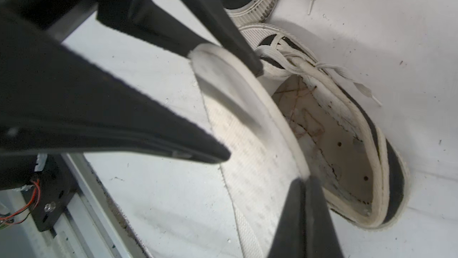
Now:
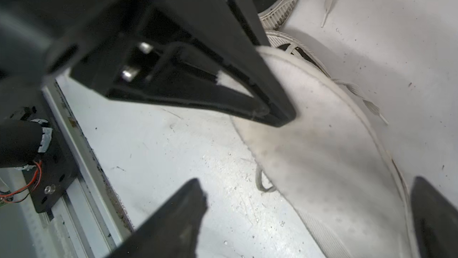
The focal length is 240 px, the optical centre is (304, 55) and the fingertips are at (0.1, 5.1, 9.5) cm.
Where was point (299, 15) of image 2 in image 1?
[284, 5]
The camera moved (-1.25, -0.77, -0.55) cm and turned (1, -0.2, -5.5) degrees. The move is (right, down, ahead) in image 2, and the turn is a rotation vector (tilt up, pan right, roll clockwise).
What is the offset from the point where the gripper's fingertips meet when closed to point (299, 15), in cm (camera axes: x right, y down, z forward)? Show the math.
Same point in image 1: (284, 5)
Lens distortion: small
With the camera's turn undone = (284, 5) rotated by (-1, 0.2, 5.5) degrees = (290, 8)
Shift in x = 290 - 299 = -9 px, too small to triangulate
Depth ≈ 33.0 cm
Right of the camera ≈ -0.7 cm
Down from the camera ≈ -5.2 cm
Offset = (right, down, depth) - fingertips = (-0.7, -5.2, 33.0) - (0.1, 5.1, 9.5) = (-0.8, -10.3, 23.5) cm
Would the fingertips close on that exact spot? no
